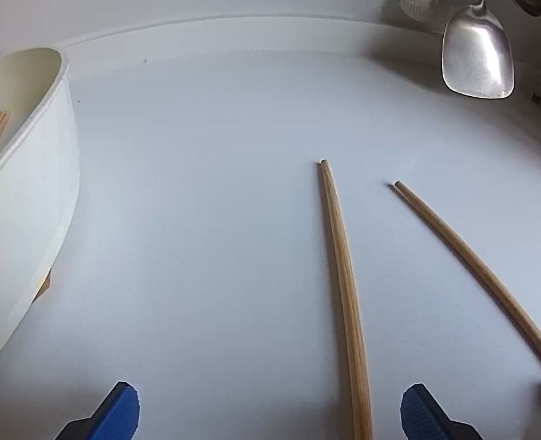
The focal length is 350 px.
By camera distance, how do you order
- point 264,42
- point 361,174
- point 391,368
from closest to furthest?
point 391,368 < point 361,174 < point 264,42

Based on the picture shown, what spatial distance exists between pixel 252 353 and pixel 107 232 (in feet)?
0.35

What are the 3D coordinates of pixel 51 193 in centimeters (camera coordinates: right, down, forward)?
(-10.1, -1.7, 14.0)

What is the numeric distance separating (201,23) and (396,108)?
0.691 feet

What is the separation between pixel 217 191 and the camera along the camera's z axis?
7.86 inches

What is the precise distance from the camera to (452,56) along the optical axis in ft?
0.90

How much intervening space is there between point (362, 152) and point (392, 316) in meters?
0.12

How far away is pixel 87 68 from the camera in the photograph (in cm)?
33.2

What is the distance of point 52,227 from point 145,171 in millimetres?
79

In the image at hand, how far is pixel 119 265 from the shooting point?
0.17m

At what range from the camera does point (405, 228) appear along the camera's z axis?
0.18 metres

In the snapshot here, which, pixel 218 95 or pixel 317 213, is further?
pixel 218 95

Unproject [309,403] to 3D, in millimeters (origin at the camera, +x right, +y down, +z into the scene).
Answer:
(15, 70, 123)

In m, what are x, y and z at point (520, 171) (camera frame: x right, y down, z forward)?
(0.202, -0.051, 0.234)

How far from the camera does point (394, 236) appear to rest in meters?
0.18

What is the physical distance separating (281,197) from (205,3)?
0.836 ft

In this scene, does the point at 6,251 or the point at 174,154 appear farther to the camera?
the point at 174,154

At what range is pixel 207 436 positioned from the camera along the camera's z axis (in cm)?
11.3

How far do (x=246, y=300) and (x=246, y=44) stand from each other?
29.4 centimetres

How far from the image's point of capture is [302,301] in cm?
15.3

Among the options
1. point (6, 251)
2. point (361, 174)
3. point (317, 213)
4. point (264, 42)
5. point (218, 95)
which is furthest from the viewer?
point (264, 42)

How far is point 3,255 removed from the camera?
10.9 centimetres

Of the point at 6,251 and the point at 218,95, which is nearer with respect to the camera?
the point at 6,251
